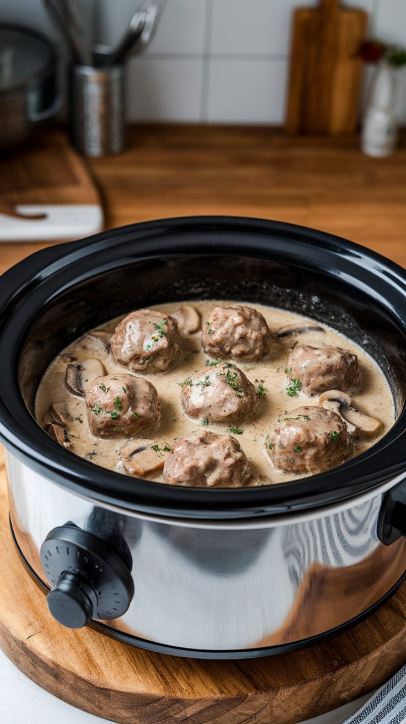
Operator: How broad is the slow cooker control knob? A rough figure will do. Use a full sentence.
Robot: A gripper closing on the slow cooker control knob needs an opening of about 2 inches.
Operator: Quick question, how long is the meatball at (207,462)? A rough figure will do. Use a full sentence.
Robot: End to end, the meatball at (207,462) spans about 2 inches.
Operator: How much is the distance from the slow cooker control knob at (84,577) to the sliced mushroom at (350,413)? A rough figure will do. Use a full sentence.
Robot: Between the slow cooker control knob at (84,577) and the sliced mushroom at (350,413), the distance is 8 inches.
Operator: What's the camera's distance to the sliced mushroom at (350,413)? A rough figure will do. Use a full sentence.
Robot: From the lens, the sliced mushroom at (350,413) is about 32 inches away.
